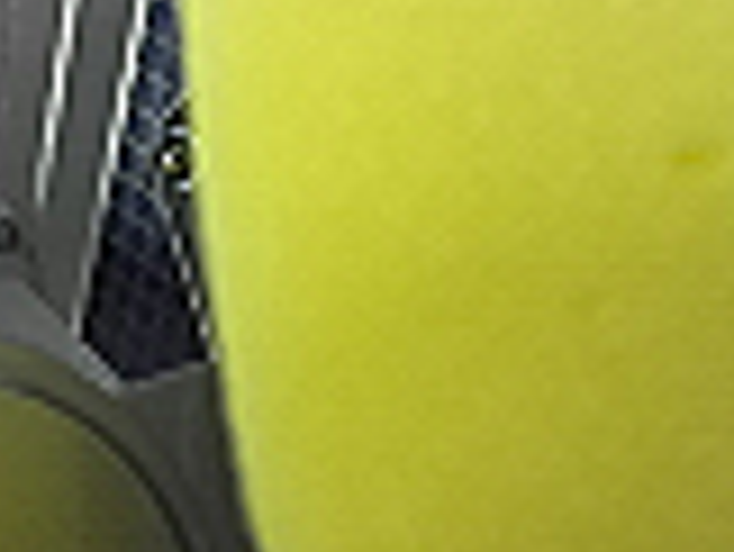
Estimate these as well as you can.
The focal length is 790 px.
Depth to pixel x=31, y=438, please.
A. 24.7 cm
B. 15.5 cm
B
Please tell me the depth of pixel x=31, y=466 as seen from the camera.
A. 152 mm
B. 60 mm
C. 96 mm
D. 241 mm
A
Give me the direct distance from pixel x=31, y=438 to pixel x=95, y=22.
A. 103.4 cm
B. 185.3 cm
A
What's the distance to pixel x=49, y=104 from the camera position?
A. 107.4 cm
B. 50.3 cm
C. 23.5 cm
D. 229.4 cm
A
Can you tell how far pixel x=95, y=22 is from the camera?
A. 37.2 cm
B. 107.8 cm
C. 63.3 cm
B
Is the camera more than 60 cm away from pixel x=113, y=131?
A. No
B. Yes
B
